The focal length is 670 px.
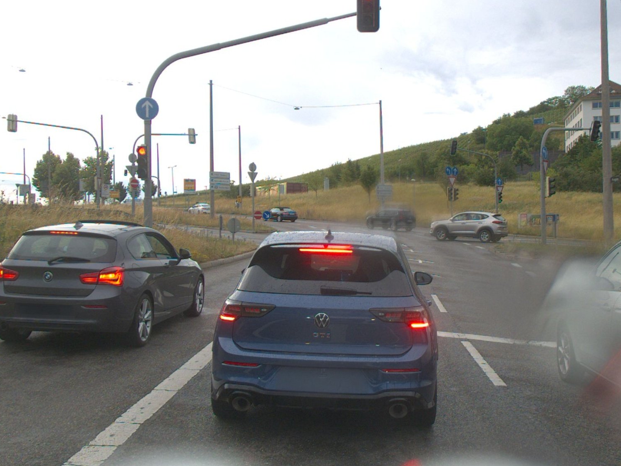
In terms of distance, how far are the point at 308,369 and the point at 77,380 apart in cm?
306

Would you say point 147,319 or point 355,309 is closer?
point 355,309

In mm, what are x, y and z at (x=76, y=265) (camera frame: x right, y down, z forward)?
(-2614, 339, 7629)

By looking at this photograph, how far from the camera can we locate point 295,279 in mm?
4835

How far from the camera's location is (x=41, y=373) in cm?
701

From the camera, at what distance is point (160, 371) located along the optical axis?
22.9 feet

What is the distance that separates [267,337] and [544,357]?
15.8 feet

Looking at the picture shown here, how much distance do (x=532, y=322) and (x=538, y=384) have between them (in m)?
4.75

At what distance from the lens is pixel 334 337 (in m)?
4.62

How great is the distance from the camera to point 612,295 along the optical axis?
5.87 meters

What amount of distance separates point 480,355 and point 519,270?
1468 centimetres

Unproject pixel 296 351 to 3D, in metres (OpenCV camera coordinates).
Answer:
(-0.10, 0.78, 4.69)

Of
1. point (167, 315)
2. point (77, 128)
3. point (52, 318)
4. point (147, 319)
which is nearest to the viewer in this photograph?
point (52, 318)

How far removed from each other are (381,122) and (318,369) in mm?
64462

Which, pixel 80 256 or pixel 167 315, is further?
pixel 167 315

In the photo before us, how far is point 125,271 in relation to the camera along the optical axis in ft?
25.4

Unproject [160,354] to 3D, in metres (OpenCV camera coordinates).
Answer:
(-1.72, 1.33, 7.79)

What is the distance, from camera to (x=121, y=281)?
785cm

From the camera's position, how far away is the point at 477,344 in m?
9.08

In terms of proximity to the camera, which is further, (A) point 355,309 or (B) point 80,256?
(B) point 80,256

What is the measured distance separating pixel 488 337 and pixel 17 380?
241 inches

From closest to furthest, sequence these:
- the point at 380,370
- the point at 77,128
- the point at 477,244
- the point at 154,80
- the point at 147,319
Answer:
the point at 380,370
the point at 147,319
the point at 154,80
the point at 477,244
the point at 77,128

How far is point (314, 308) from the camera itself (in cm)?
466
